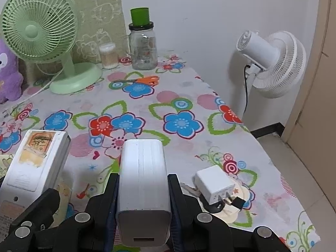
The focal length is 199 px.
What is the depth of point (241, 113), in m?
1.012
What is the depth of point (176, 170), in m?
0.314
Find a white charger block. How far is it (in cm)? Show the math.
Position in the image: (143, 186)
Opposite edges: (117, 193), (169, 193)
Apparent size = 169 − 117 = 52 px
Real size ≈ 2.6 cm
Depth = focal length × real size / apparent size = 199 × 2.6 / 52 = 9.9 cm
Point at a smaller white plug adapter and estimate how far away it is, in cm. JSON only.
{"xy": [214, 184], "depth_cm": 24.4}
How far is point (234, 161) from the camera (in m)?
0.312
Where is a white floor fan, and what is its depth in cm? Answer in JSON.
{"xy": [273, 64], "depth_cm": 59.2}
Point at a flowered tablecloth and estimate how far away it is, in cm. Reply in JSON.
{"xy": [177, 102], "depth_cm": 44.8}
